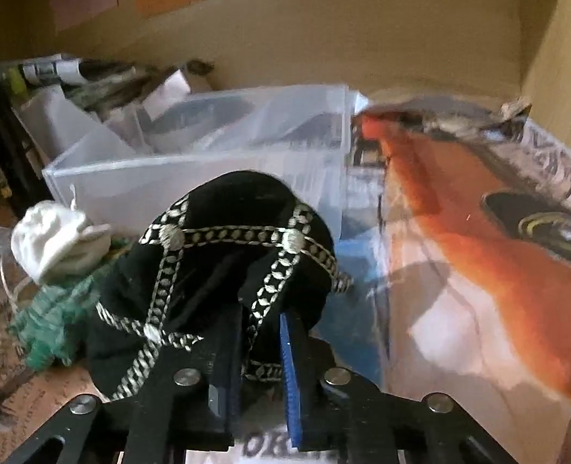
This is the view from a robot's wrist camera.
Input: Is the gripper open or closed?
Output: The gripper is partly open, with a visible gap between its two fingers.
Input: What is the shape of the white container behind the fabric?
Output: The white container is rectangular.
Input: How far into the scene is pixel <159, 158>, counting from the camera?
Output: 21.8 cm
Input: Determine whether pixel <10, 408> is positioned farther from the camera than the orange car poster near <509, 252>. Write 1 for yes and 0 for no.
Output: 0
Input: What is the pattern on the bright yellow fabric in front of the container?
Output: The fabric is black rather than yellow, and it has white dotted bands.
